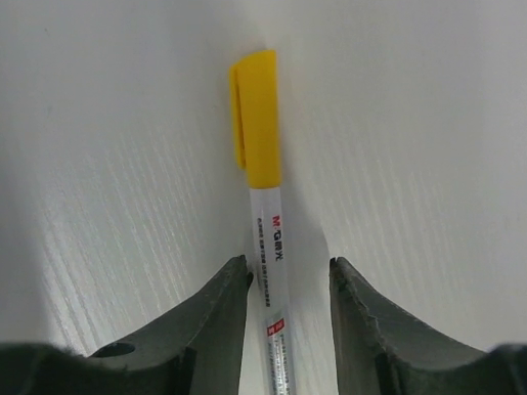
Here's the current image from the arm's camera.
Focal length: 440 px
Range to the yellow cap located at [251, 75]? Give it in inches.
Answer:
5.3 in
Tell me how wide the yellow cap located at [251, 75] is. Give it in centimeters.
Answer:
1.4 cm
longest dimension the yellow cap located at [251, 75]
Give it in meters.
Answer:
0.041 m
